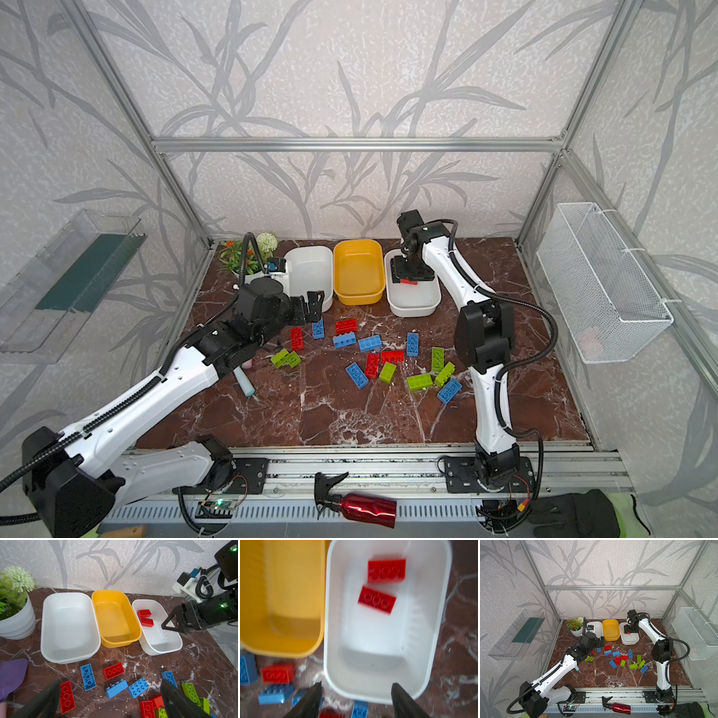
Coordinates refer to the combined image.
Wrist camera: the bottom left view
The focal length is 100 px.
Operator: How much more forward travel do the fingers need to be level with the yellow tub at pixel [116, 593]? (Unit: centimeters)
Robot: 42.1
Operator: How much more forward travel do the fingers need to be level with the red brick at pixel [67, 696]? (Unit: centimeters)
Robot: 10.0
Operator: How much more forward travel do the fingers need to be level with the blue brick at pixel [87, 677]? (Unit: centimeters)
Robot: 14.9
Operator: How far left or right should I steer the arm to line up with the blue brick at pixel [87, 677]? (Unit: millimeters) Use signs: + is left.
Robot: +65
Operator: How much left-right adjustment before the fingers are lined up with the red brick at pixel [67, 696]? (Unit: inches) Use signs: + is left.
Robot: +4.4
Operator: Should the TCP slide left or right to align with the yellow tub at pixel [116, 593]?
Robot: right
